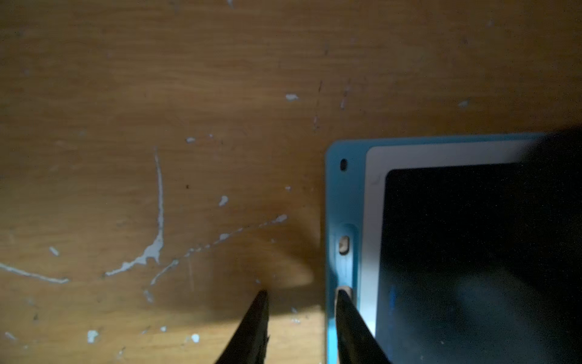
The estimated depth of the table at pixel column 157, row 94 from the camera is 7.4 cm.
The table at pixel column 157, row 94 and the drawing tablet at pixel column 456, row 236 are 13.6 cm apart.
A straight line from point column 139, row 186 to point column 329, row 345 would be 8.7 cm long.
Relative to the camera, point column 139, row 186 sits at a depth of 8.0 cm.
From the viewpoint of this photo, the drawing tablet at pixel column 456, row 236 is 9.4 cm away.
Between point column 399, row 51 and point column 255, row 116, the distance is 5.9 cm.
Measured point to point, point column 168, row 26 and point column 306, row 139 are 6.0 cm apart.
